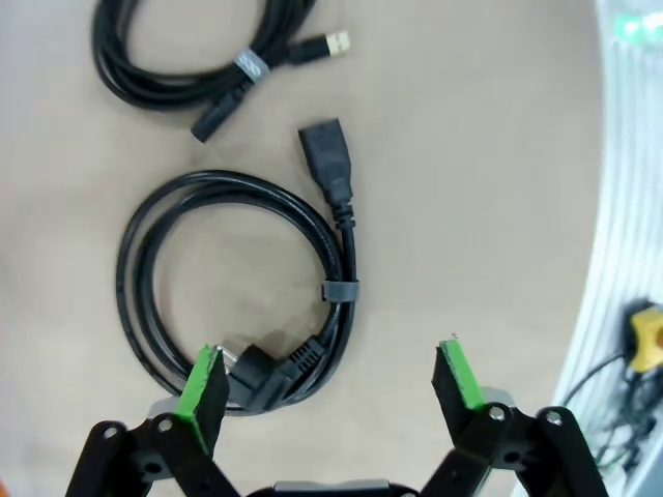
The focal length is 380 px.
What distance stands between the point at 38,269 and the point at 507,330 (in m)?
0.341

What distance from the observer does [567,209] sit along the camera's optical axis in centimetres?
22.5

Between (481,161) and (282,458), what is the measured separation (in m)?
0.255

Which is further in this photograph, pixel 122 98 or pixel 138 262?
pixel 138 262

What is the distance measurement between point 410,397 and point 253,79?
22.9 cm

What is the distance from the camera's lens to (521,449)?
9.0 centimetres

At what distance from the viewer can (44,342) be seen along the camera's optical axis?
0.747 feet

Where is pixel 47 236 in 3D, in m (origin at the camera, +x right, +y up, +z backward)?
(-0.198, 0.014, -0.209)

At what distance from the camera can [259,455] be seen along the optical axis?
25.8 cm

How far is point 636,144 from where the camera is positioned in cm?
36.4

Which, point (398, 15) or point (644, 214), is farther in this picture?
point (644, 214)

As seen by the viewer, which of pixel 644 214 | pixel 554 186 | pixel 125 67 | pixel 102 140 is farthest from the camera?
pixel 644 214

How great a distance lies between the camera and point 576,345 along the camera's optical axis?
42.5 centimetres

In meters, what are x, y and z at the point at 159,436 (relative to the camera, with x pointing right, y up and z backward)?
(-0.047, -0.050, -0.088)

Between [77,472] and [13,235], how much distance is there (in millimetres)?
229

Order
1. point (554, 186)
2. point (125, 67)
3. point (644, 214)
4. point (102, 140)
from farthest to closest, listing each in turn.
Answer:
point (644, 214) → point (554, 186) → point (102, 140) → point (125, 67)

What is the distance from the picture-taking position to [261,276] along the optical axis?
0.736ft

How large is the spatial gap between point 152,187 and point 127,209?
22 millimetres

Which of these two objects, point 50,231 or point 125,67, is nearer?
point 125,67

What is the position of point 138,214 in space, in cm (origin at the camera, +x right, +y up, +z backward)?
(-11.5, 2.5, -20.4)

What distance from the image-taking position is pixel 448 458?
0.079 meters

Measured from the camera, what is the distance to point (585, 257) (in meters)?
0.234

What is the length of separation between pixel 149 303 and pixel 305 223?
11.3cm
